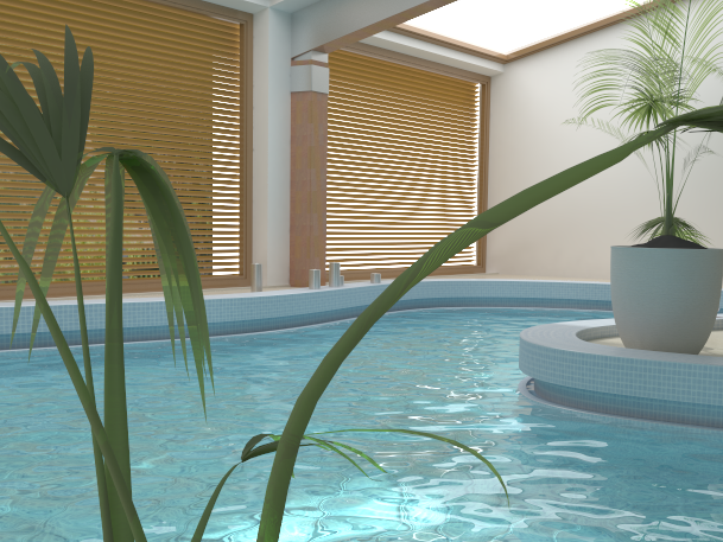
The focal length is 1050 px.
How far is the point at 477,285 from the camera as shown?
12.8 metres

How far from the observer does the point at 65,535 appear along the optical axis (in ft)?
11.1

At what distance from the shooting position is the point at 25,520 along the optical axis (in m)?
3.55

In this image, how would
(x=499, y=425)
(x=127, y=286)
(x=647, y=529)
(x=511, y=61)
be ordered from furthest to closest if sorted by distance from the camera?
1. (x=511, y=61)
2. (x=127, y=286)
3. (x=499, y=425)
4. (x=647, y=529)

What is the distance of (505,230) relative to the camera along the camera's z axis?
1609 centimetres

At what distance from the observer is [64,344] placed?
0.31 m

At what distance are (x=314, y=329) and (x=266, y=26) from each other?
3.72 meters

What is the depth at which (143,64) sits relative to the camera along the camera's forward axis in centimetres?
1094

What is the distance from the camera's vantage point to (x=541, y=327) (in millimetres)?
6930

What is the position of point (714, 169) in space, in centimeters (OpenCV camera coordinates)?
(480, -140, 1417)

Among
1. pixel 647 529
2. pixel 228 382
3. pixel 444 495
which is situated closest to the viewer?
pixel 647 529

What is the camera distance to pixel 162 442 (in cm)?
479

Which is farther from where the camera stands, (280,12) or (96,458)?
(280,12)

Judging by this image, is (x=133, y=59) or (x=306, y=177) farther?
(x=306, y=177)

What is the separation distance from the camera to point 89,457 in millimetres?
4497

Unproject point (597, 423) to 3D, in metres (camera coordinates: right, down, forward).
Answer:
(1.22, 0.79, 5.34)

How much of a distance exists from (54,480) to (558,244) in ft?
40.2

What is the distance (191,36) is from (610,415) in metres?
7.51

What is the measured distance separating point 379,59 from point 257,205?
3.43 metres

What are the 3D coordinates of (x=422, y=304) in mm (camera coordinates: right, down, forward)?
(724, 398, 12535)

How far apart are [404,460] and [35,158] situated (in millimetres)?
4176

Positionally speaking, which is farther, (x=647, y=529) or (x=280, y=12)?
(x=280, y=12)

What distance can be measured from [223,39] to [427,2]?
7.71ft
